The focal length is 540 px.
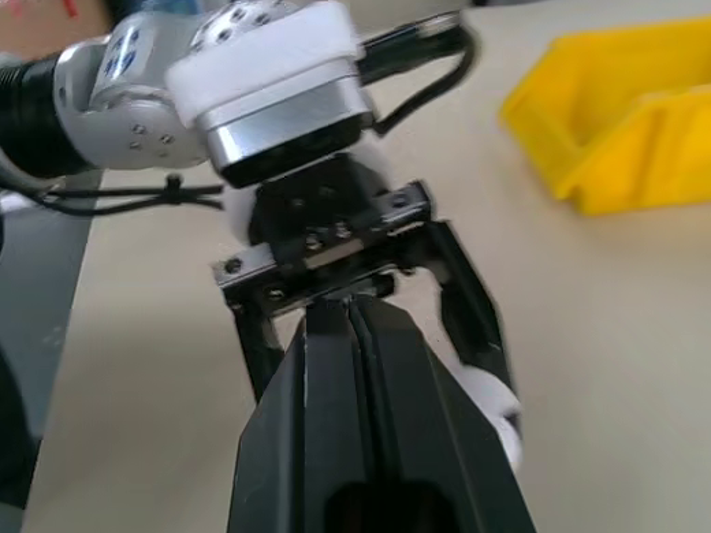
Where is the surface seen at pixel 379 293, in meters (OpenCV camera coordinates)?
(0.008, 0.009, 0.184)

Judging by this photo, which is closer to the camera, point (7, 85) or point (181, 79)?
point (181, 79)

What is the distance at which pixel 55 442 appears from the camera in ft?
0.804

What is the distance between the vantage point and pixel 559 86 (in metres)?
0.401

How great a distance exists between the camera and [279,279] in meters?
0.174

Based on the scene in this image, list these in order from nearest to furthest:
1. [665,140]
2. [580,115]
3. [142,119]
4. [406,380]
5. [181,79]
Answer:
1. [406,380]
2. [181,79]
3. [142,119]
4. [665,140]
5. [580,115]

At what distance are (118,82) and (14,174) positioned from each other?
0.282 ft

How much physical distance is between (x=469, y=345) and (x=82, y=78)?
0.196 meters

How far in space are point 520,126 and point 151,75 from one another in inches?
10.69

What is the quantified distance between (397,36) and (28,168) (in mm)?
191

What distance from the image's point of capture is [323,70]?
150 millimetres

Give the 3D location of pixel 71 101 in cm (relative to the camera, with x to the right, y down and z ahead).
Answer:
(-12.3, -7.2, 22.8)

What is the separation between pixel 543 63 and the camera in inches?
15.41

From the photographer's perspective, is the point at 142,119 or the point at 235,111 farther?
the point at 142,119

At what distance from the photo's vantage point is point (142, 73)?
0.210 metres

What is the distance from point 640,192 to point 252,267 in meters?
0.269

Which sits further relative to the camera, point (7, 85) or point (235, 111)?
point (7, 85)

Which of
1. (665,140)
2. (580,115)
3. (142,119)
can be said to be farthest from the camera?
(580,115)

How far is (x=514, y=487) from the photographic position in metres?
0.062

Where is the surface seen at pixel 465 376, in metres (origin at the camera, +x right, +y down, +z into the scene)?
(0.033, 0.033, 0.163)

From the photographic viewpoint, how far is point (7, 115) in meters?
0.238

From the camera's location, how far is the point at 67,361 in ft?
0.937

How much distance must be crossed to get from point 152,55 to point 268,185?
88mm
